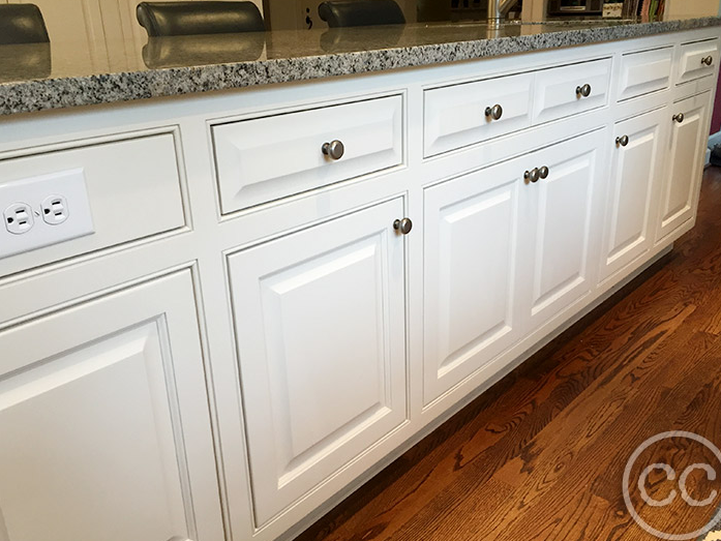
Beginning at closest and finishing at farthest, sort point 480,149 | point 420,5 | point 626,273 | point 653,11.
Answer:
point 480,149 < point 626,273 < point 653,11 < point 420,5

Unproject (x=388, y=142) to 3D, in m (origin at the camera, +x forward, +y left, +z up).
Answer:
(1.11, -0.05, 0.21)

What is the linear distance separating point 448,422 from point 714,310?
1.09 meters

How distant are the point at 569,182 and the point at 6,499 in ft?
4.52

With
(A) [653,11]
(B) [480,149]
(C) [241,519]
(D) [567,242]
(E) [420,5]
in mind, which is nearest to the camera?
(C) [241,519]

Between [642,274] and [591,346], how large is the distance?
0.65 meters

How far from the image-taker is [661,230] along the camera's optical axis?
90.8 inches

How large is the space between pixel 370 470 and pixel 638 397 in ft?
2.44

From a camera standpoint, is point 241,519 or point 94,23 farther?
point 94,23

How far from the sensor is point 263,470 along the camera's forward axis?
41.8 inches

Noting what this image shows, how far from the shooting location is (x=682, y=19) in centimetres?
202

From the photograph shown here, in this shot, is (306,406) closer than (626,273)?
Yes

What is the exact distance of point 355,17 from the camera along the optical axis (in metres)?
2.26

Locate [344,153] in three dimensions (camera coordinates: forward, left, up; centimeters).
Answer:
(103, 2, 18)

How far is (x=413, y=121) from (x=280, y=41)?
1.25 feet

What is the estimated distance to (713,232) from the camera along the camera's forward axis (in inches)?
112

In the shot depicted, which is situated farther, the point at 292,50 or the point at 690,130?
the point at 690,130

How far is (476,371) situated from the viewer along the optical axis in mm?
1533

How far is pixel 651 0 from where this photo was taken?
12.2ft

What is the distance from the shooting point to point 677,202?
2.37 meters

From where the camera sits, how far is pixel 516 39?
1.30 metres

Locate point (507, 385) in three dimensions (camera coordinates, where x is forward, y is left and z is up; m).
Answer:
(1.75, -0.38, -0.30)

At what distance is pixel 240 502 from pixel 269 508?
7 cm
